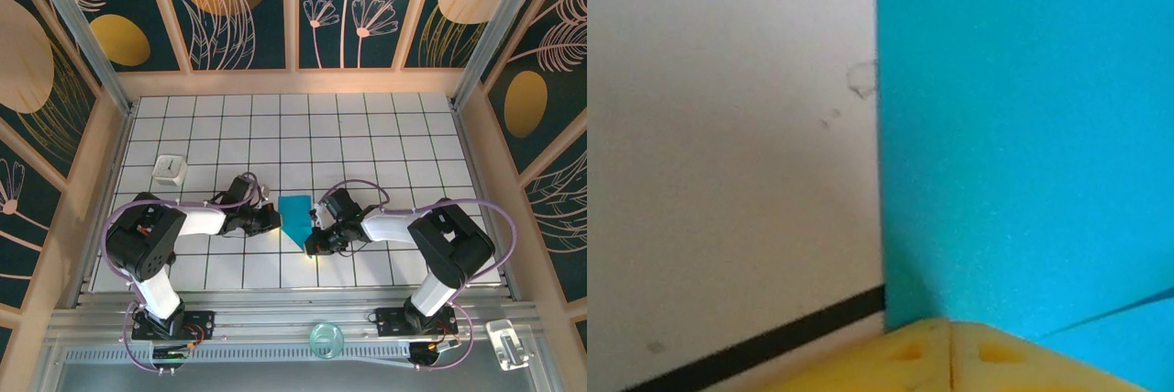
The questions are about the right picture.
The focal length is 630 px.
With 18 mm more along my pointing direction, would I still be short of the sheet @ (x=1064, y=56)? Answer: Yes
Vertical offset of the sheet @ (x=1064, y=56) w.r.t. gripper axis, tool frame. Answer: That's 36 mm up, gripper frame.
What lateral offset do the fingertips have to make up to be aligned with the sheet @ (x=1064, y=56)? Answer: Roughly 20 mm right for the sheet @ (x=1064, y=56).
